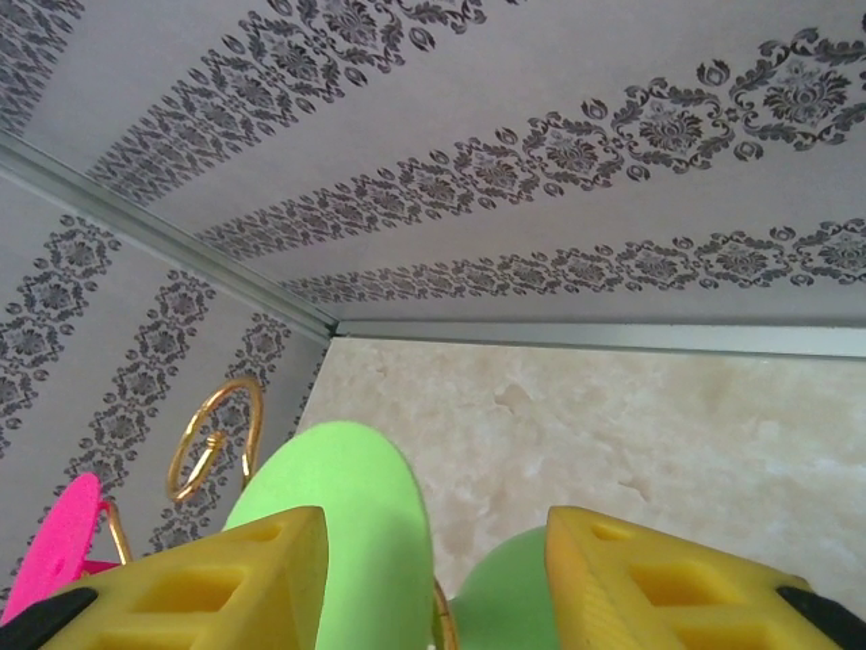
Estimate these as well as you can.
Is the gold hook at (191, 484) left or right of the gripper, and by how much? Use centimeters.
left by 7.9 cm

How far forward along the gripper's pointing direction does the gold hook at (191, 484) sit relative to the gripper's fingertips? Use centimeters.
6.5 cm

